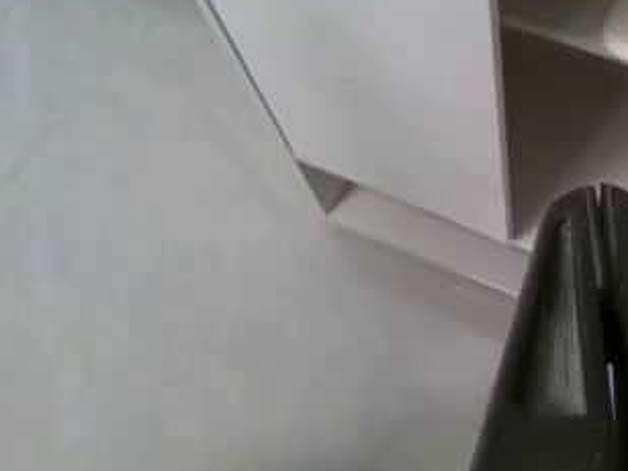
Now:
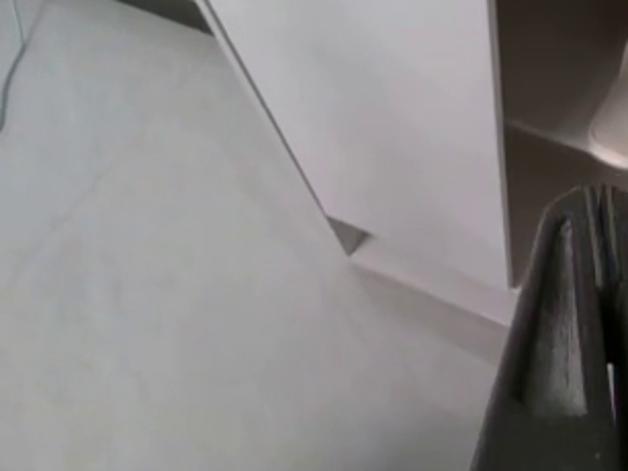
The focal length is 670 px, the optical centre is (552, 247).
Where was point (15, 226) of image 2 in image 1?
out of view
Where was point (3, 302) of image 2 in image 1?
out of view
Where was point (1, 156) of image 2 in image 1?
out of view
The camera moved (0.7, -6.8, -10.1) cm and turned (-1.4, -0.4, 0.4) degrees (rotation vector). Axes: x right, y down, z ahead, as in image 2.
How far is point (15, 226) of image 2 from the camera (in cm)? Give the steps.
Same point in image 1: out of view, so can't triangulate
Estimated depth ≈ 98.5 cm
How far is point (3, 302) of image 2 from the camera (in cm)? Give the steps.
Same point in image 1: out of view, so can't triangulate
Estimated depth ≈ 98.4 cm
